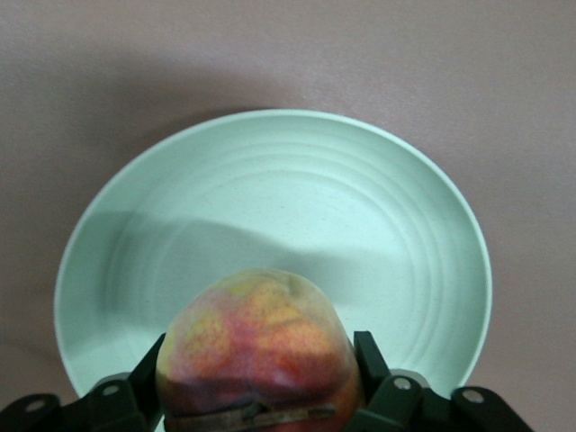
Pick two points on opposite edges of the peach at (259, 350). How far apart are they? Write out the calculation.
Physical span ≈ 6.6 cm
Edge pixels: (160, 350), (353, 350)
Span in the image = 353 - 160 = 193 px
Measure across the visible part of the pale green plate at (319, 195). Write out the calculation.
Physical span ≈ 20.1 cm
Edge pixels: (65, 252), (487, 253)
Span in the image = √((487 - 65)² + (253 - 252)²) = 422 px
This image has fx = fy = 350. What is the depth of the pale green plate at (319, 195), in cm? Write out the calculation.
Depth = focal length × physical span / span in the image = 350 × 20.1 / 422 = 16.7 cm
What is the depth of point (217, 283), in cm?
13.0
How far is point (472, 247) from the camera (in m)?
0.175
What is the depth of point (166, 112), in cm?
16.4
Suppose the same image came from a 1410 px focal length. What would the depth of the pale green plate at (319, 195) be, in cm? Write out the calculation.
Depth = focal length × physical span / span in the image = 1410 × 20.1 / 422 = 67.2 cm
